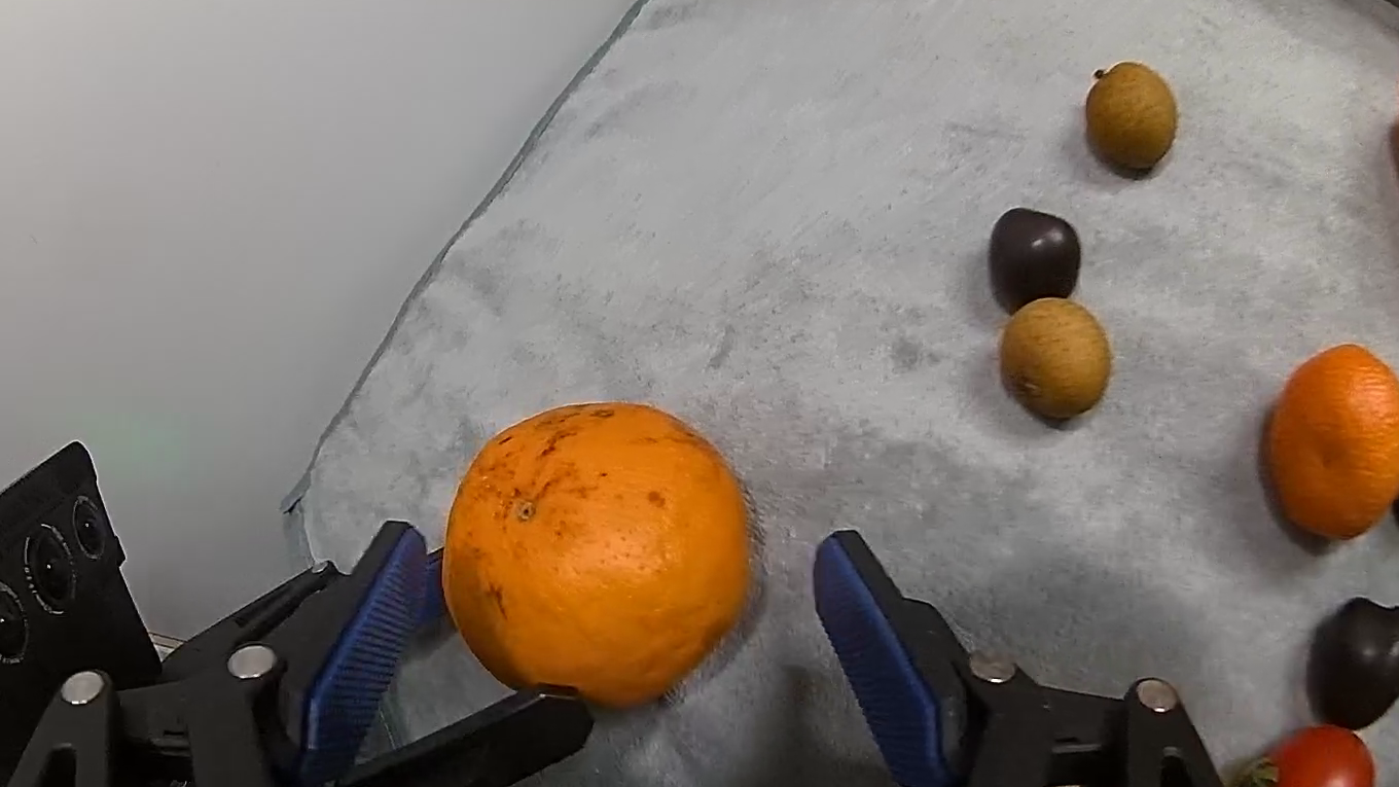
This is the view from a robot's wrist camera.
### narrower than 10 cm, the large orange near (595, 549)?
Yes.

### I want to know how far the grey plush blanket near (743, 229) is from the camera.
Roughly 18.8 cm.

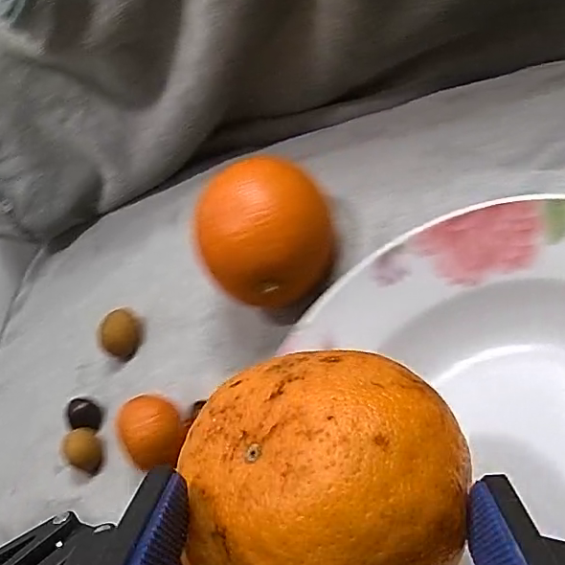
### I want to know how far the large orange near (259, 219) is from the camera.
Roughly 24.0 cm.

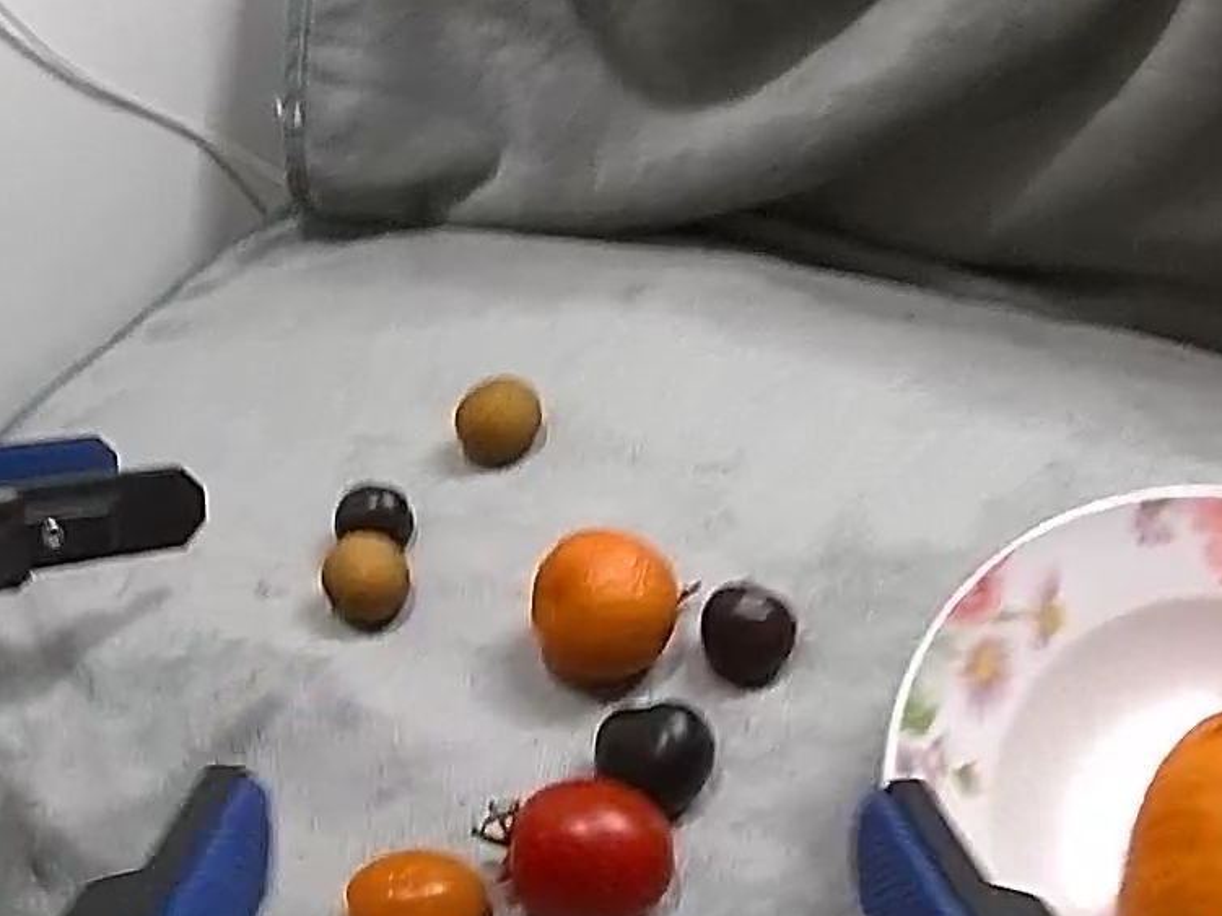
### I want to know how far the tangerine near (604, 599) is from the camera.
Roughly 23.6 cm.

